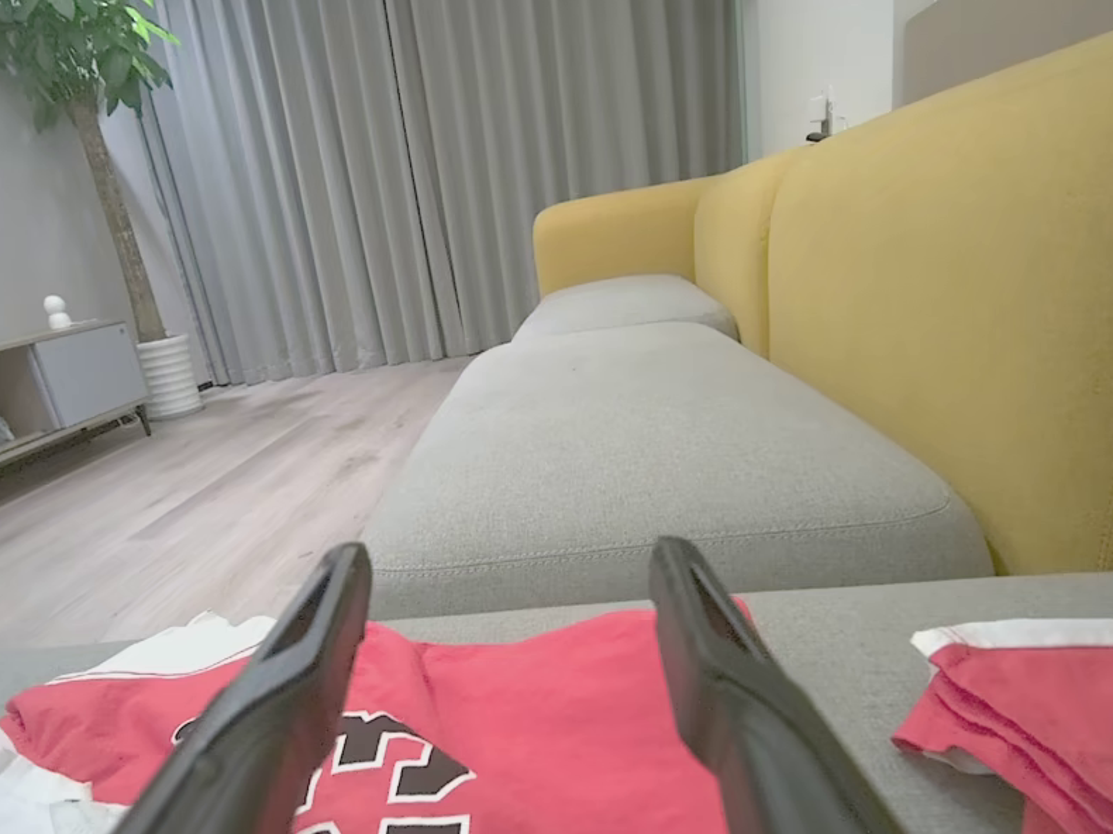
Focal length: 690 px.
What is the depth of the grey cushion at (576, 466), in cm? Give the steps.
Real size ≈ 50.3 cm
Edges: (393, 480), (894, 444)
Size in pixels = sqrt((894 - 393)^2 + (480 - 444)^2) = 502 px
Depth = focal length * real size / size in pixels = 690 * 50.3 / 502 = 69.1 cm
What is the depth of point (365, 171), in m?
3.410
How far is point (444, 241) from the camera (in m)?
3.500
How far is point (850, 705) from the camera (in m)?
0.290
